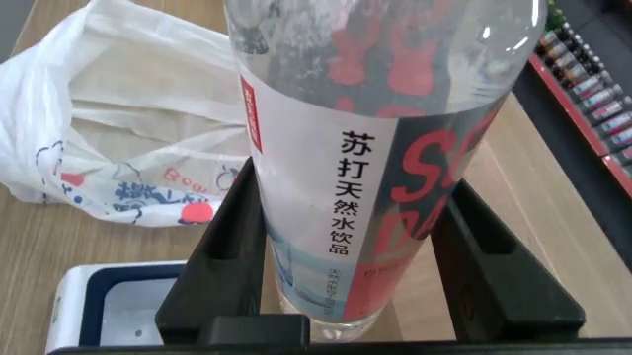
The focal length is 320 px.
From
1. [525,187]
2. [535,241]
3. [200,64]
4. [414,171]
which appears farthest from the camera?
[200,64]

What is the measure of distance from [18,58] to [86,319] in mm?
236

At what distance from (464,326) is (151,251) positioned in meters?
0.304

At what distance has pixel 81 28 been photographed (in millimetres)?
286

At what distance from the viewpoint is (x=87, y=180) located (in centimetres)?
30.3

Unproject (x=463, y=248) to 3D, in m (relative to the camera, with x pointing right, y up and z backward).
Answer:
(0.039, -0.019, -0.083)

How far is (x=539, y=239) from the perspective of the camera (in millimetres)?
203

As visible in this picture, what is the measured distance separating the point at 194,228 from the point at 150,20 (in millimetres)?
230

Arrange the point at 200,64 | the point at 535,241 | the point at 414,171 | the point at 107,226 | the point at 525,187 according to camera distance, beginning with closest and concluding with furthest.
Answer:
the point at 414,171, the point at 535,241, the point at 525,187, the point at 107,226, the point at 200,64

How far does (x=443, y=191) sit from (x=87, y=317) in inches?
9.63

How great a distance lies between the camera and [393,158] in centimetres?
6.1

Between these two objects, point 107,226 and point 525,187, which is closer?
point 525,187

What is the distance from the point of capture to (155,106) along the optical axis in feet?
1.244

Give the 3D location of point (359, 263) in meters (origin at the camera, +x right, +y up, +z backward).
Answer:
(0.013, -0.024, -0.089)

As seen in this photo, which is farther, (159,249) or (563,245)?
(159,249)

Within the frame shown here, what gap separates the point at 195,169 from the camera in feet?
1.256

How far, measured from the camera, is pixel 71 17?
28.5 cm

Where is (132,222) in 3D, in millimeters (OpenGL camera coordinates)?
(-144, -36, -256)

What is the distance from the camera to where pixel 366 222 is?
0.248 feet

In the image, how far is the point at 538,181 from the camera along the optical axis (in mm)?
274

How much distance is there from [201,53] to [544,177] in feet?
1.261

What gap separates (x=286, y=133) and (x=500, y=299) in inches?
2.21

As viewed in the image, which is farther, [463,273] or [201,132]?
[201,132]
